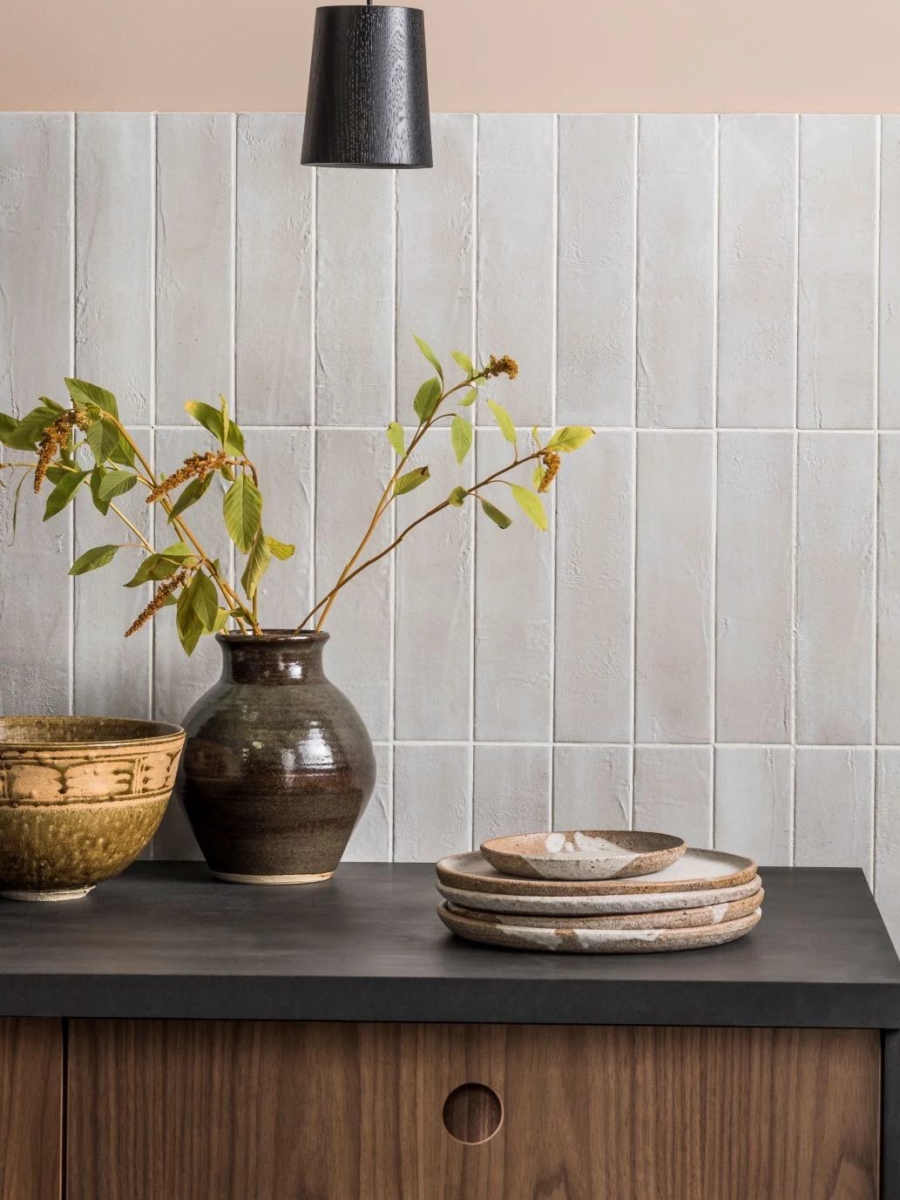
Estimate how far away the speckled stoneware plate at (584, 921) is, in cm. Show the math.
Opposite edges: (457, 917), (761, 905)
Real size ≈ 20.6 cm
Apparent size = √((761 - 457)² + (917 - 905)²) = 304 px
Focal length ≈ 3380 px
Depth = focal length · real size / apparent size = 3380 · 20.6 / 304 = 229.0 cm
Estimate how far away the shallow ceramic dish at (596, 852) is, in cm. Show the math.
Opposite edges: (482, 856), (685, 852)
Real size ≈ 14.1 cm
Apparent size = √((685 - 482)² + (856 - 852)²) = 203 px
Depth = focal length · real size / apparent size = 3380 · 14.1 / 203 = 234.8 cm
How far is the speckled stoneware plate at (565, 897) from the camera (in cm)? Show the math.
Opposite edges: (438, 885), (758, 879)
Real size ≈ 21.9 cm
Apparent size = √((758 - 438)² + (885 - 879)²) = 320 px
Depth = focal length · real size / apparent size = 3380 · 21.9 / 320 = 231.3 cm
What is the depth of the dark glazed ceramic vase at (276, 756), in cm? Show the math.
Opposite edges: (276, 629), (276, 883)
Real size ≈ 18.5 cm
Apparent size = 883 - 629 = 254 px
Depth = focal length · real size / apparent size = 3380 · 18.5 / 254 = 246.2 cm
